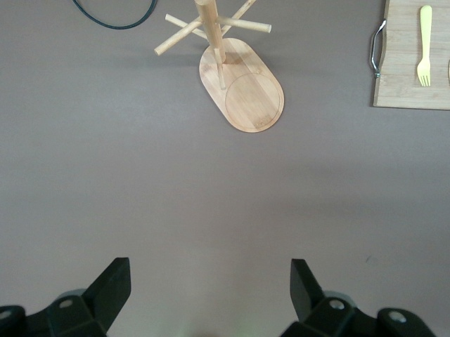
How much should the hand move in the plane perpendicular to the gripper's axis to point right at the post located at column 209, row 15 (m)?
0.012 m to the left / 0.245 m up
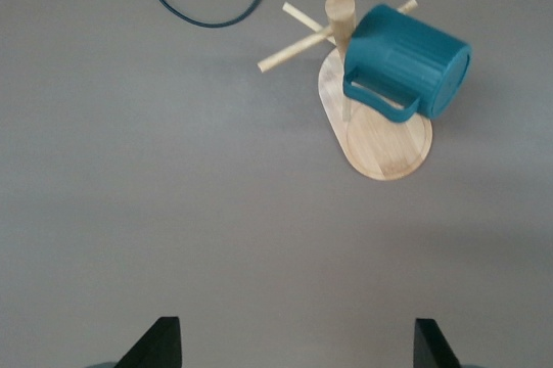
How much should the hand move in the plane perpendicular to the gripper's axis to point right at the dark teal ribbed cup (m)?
0.081 m to the right / 0.162 m up
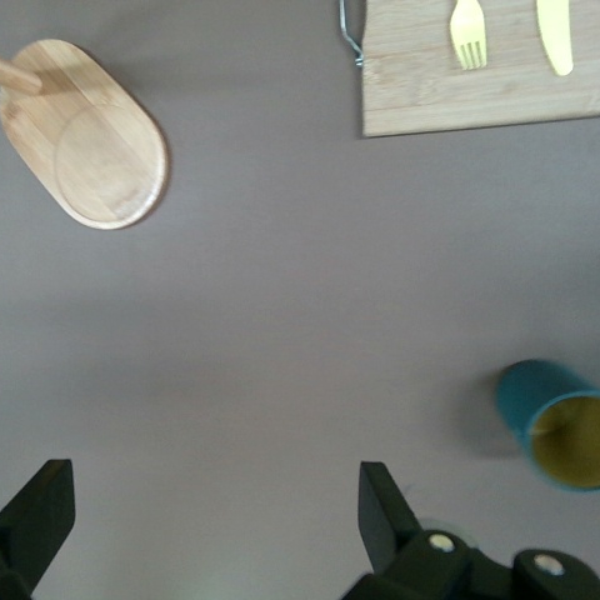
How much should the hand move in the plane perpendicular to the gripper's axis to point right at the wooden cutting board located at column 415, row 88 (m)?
0.158 m to the right / 0.229 m up
